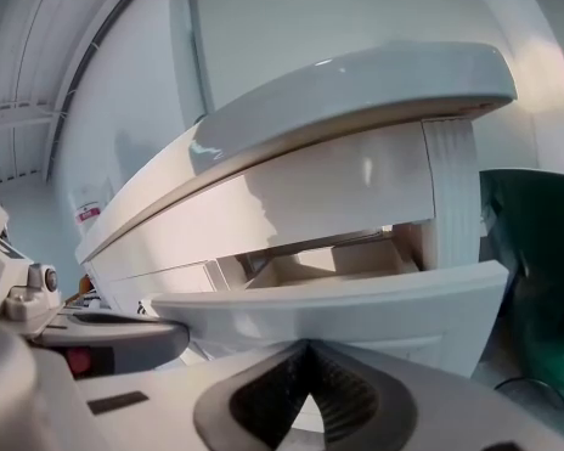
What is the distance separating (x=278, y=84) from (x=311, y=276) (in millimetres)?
292

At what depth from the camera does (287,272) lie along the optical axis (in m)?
0.35

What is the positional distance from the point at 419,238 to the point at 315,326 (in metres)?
0.18

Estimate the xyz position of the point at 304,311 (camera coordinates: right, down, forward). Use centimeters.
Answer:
(1.1, 4.7, 9.3)

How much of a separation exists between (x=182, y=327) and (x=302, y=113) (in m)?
0.19

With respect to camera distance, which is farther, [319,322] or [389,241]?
[389,241]

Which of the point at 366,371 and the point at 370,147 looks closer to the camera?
the point at 366,371

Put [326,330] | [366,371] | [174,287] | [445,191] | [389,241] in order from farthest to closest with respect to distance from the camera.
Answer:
[174,287], [389,241], [445,191], [326,330], [366,371]

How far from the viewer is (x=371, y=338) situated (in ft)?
0.26

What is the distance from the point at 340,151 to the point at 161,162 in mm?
186

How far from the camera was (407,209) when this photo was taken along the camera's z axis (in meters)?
0.14

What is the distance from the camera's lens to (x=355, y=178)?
0.16m

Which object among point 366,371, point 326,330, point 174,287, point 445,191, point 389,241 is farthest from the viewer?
point 174,287

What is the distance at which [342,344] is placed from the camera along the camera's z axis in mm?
85

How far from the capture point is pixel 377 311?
0.251ft

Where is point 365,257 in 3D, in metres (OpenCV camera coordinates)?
(0.139, 0.051, 0.284)

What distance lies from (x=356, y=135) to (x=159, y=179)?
20.8 cm

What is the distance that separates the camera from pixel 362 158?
14.9 centimetres

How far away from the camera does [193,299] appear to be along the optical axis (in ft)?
0.43

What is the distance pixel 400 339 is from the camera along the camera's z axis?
0.07 meters

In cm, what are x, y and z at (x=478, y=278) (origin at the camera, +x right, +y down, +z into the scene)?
(9.5, 2.3, 5.6)

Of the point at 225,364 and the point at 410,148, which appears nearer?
the point at 225,364

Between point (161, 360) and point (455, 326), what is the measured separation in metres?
0.18
